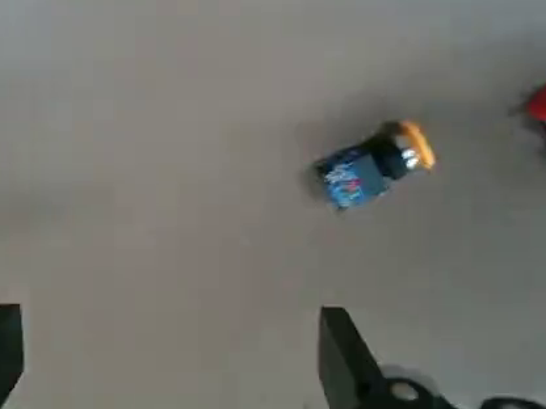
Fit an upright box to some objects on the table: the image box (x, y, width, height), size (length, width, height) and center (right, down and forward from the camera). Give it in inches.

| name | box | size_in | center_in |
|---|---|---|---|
| yellow plastic object | [399, 121, 37, 48] | [1.3, 0.4, 1.2] | [4.0, -1.8, 15.1] |
| small bottle with orange cap | [315, 121, 121, 87] | [3.0, 1.5, 1.1] | [2.8, -1.2, 15.2] |

